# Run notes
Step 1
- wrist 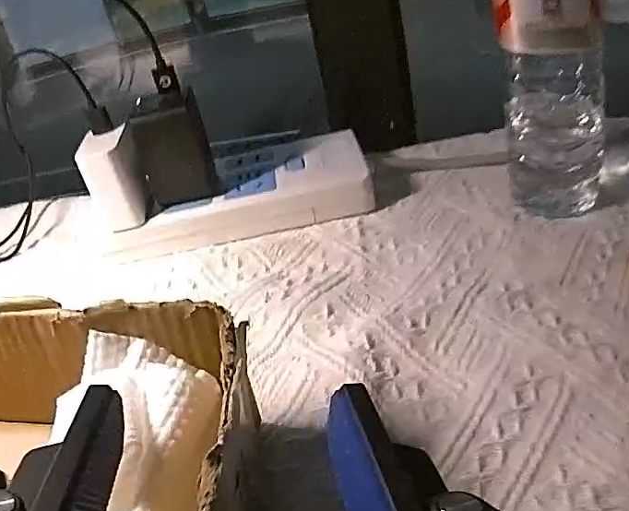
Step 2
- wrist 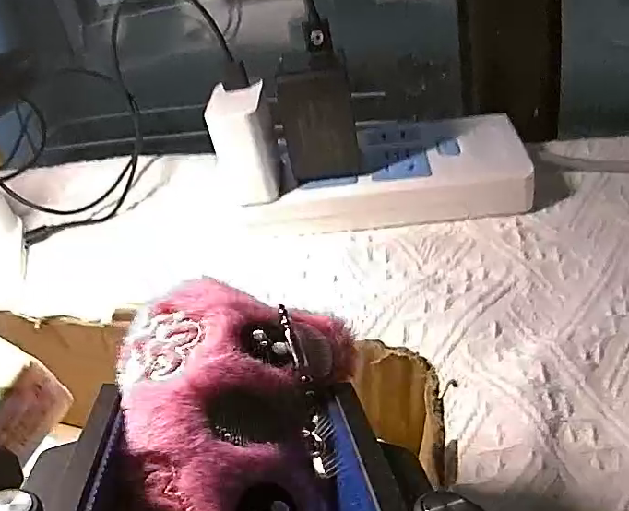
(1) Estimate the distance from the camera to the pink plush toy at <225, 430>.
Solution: 102 mm.
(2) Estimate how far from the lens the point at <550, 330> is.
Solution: 246 mm.
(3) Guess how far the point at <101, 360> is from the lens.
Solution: 203 mm.
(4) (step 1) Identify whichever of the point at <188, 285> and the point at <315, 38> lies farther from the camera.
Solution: The point at <315, 38>.
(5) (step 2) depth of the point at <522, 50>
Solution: 373 mm.
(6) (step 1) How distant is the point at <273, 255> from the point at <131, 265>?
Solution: 96 mm.
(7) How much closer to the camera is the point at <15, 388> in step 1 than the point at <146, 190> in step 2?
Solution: 149 mm.
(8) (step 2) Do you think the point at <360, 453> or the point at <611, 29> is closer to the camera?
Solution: The point at <360, 453>.
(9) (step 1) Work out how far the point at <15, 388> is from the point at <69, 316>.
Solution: 60 mm.
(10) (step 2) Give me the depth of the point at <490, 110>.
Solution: 408 mm.
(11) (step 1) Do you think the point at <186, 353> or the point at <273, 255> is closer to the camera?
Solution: The point at <186, 353>.
